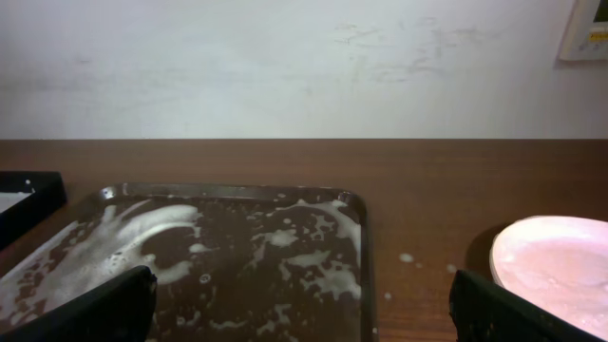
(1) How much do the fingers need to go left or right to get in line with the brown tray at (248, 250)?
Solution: Left by 6 cm
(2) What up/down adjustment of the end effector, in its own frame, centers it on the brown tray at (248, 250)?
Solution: Down by 16 cm
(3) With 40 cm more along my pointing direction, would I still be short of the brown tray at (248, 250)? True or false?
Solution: False
